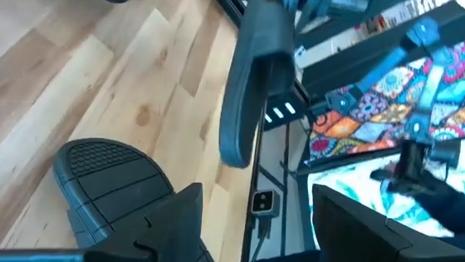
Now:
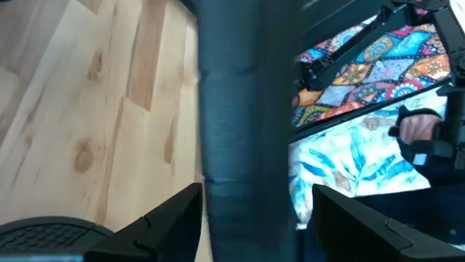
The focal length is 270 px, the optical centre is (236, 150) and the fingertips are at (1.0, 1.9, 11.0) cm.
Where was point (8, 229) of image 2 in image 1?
[95, 141]
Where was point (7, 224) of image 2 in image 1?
[94, 139]
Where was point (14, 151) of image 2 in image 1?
[103, 100]
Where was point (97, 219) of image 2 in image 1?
[148, 155]
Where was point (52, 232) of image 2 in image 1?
[120, 150]
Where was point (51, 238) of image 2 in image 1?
[119, 153]
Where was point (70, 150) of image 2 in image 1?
[136, 109]
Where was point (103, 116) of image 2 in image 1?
[161, 92]
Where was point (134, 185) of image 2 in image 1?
[174, 146]
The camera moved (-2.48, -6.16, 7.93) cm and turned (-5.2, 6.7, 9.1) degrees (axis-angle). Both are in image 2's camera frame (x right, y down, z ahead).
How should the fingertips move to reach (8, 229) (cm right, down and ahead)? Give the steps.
Same point in image 1: (95, 141)
Lens distortion: small
Without the rotation = (95, 141) rotated by (5.2, -6.7, -9.1) degrees = (50, 142)
Shift in y = 142 - 229 = -87 px
Pixels from centre = 142 - 150 = -8 px
Depth = (focal length · move down - pixels from centre · move ahead) / shift = (270 · (-6.16) - (-8) · 7.93) / (-87) = (-1663.2 - (-63.44)) / (-87) = -1599.76 / (-87) = 18.4 cm
Right of the camera ≈ -15.8 cm
Down from the camera ≈ 5.5 cm
Offset = (right, down, depth) - fingertips = (-15.8, 5.5, 18.4) - (1.0, 1.9, 11.0) = (-16.8, 3.6, 7.4) cm
Between the fingers? no
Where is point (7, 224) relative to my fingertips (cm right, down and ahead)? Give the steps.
Same point in image 1: (94, 139)
Lens distortion: small
Without the rotation = (94, 139) rotated by (5.2, -6.7, -9.1) degrees = (48, 140)
Shift in y = 140 - 224 = -84 px
Pixels from centre = 140 - 150 = -10 px
Depth = (focal length · move down - pixels from centre · move ahead) / shift = (270 · (-6.16) - (-10) · 7.93) / (-84) = (-1663.2 - (-79.3)) / (-84) = -1583.9 / (-84) = 18.9 cm
Right of the camera ≈ -16.3 cm
Down from the camera ≈ 5.3 cm
Offset = (right, down, depth) - fingertips = (-16.3, 5.3, 18.9) - (1.0, 1.9, 11.0) = (-17.3, 3.4, 7.9) cm
Between the fingers? no
